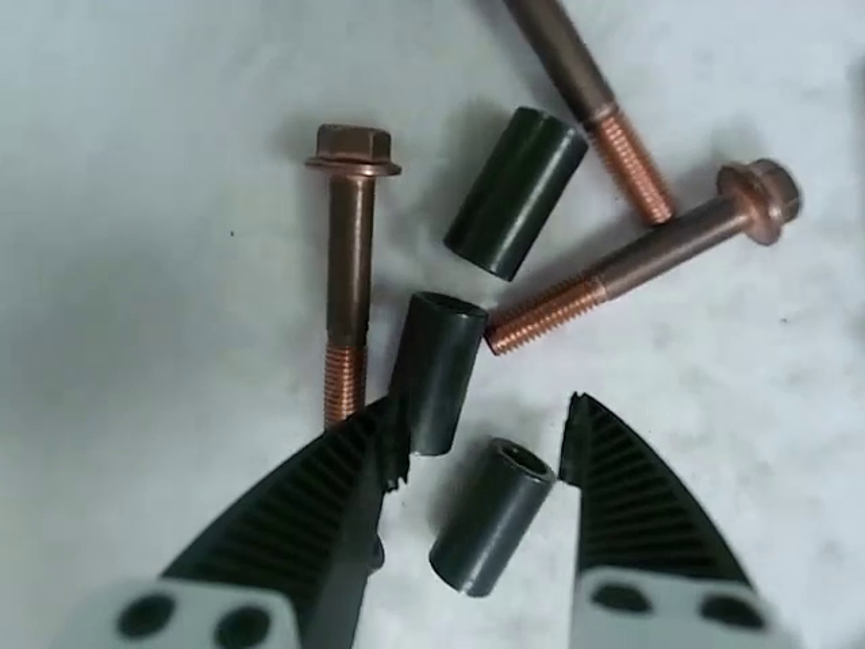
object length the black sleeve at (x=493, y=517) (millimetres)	35
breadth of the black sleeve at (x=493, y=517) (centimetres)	1.6
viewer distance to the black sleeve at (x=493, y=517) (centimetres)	13.4
